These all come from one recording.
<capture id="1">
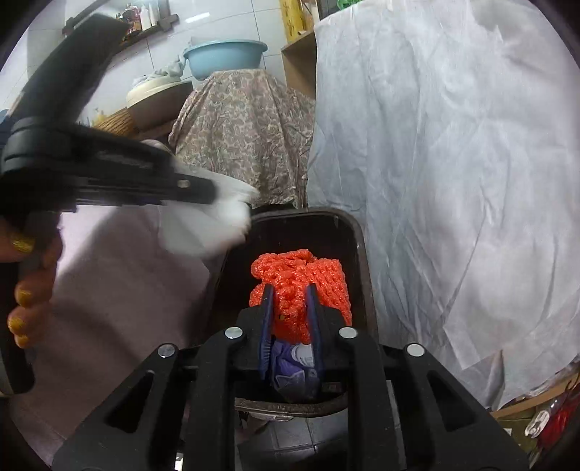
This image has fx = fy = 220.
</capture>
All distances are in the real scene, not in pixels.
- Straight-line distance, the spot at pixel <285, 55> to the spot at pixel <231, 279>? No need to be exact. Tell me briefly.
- Straight line: 115 cm.
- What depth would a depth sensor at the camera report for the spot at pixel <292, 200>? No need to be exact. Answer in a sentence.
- The spot at pixel <292, 200> sits about 94 cm away.
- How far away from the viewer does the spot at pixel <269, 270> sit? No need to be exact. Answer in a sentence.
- I'd estimate 14 cm.
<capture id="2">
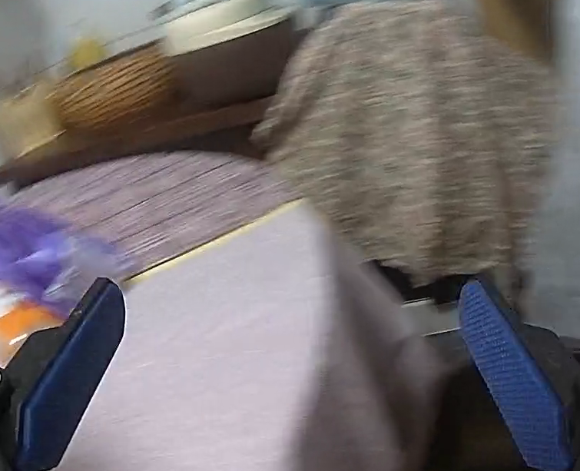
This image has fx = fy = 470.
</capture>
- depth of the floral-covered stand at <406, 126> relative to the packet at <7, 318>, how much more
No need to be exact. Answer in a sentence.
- The floral-covered stand at <406, 126> is 50 cm farther back.
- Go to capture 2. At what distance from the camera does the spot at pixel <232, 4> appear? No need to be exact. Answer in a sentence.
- The spot at pixel <232, 4> sits about 78 cm away.
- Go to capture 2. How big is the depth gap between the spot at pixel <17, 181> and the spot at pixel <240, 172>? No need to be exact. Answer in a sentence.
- That's about 46 cm.
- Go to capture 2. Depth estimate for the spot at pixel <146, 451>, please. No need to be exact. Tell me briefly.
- Roughly 26 cm from the viewpoint.
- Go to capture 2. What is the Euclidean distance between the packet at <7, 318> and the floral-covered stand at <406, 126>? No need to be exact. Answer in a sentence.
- That's roughly 71 cm.
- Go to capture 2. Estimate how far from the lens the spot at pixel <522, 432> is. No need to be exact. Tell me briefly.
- 8 cm from the camera.
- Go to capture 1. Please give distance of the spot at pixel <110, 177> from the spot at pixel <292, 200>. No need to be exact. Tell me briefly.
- Straight line: 90 cm.
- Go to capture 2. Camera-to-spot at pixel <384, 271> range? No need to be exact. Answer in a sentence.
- I'd estimate 101 cm.
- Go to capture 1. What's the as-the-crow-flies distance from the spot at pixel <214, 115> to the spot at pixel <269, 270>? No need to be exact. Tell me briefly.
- Roughly 72 cm.
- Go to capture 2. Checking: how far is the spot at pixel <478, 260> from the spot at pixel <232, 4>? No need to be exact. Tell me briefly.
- About 72 cm.
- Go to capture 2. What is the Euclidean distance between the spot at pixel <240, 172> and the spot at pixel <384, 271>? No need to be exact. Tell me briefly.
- Around 53 cm.
